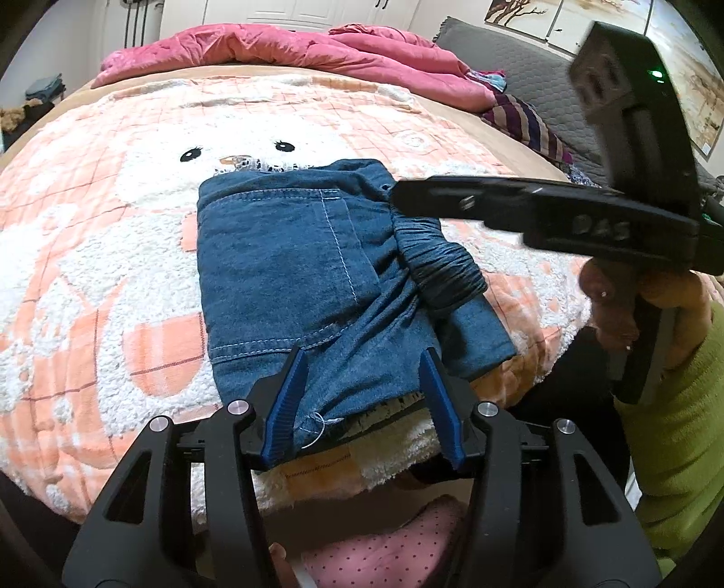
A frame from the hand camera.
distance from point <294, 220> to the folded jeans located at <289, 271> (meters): 0.036
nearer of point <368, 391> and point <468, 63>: point <368, 391>
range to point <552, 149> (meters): 0.851
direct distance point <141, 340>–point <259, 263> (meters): 0.087
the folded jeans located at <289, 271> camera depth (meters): 0.139
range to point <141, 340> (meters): 0.122
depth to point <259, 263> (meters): 0.139
